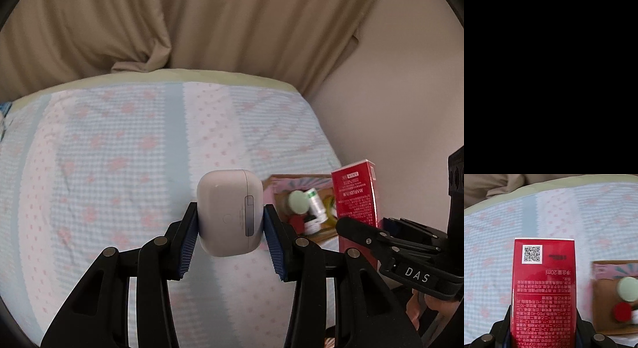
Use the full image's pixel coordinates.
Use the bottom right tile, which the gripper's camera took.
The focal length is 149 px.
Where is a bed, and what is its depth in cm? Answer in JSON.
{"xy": [493, 242], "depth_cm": 56.3}
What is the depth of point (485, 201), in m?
0.709
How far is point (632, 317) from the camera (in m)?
0.296
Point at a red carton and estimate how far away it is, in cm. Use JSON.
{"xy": [543, 312], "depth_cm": 7.8}
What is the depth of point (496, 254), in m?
0.532
